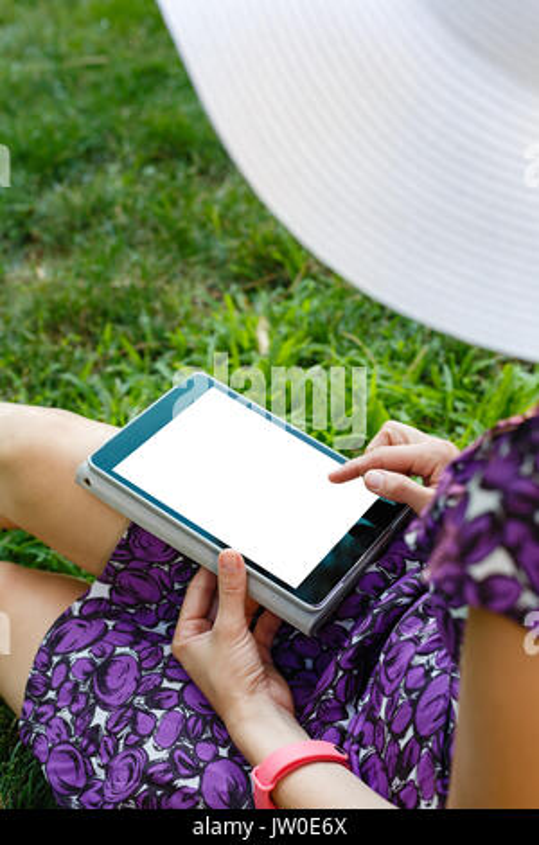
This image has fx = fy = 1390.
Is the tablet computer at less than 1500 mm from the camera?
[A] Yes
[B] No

A

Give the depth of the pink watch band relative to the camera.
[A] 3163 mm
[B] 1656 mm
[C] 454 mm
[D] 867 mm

D

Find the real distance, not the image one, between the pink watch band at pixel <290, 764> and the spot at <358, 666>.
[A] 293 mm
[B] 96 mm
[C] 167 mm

B

